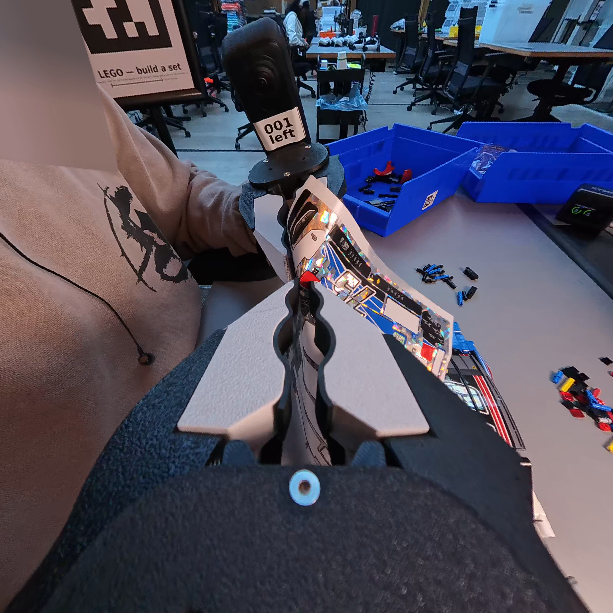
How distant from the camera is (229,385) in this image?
7.5 cm

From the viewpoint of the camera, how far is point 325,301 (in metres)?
0.113

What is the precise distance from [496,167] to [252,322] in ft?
2.025

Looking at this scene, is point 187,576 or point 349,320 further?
point 349,320

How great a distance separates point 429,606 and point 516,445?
0.198 m

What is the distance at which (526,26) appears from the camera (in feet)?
9.664

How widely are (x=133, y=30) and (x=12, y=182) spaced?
55.9cm

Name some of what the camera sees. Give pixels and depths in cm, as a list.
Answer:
- sticker sheet (365, 292): 16.0 cm
- table (518, 265): 41.7 cm

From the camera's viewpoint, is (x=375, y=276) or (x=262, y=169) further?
(x=262, y=169)

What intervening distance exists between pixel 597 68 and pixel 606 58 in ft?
0.777

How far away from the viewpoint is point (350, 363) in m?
0.082

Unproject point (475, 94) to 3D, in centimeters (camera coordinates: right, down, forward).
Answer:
(171.2, -214.9, 261.2)

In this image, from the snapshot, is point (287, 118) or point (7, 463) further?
point (287, 118)

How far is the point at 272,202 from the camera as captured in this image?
8.01 inches

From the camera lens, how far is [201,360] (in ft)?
0.273

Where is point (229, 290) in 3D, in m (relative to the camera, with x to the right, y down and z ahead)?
(-0.115, -0.024, 0.386)

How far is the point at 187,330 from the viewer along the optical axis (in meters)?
0.310

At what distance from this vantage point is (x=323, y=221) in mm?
146
